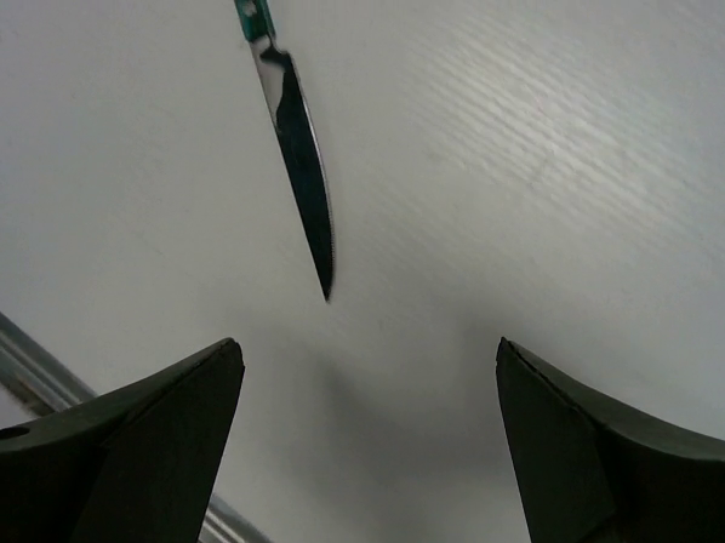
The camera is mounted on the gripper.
if the hand moves 0.24 metres straight ahead, does it still fall short of the central knife @ 289,114
True or false?
Answer:
False.
From the tips of the fingers, how far forward along the approach axis is the green patterned handle @ 257,24? Round it.
Answer:
0.14 metres.
Does reaching the green patterned handle @ 257,24 mean moving the hand left or right?
Answer:
Left.
